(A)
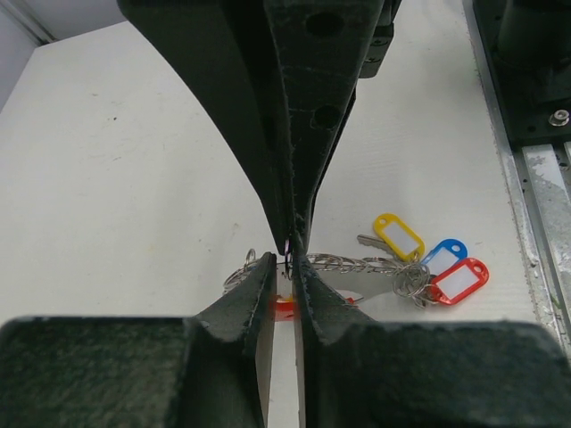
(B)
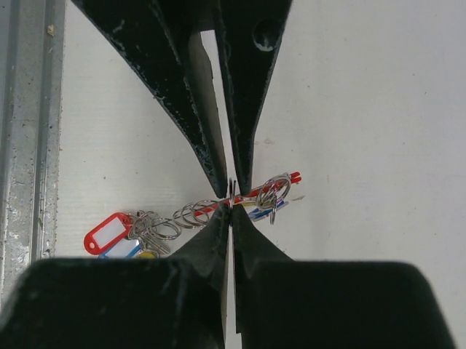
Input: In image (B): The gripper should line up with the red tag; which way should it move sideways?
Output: left
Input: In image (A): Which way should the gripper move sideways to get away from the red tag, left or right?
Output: left
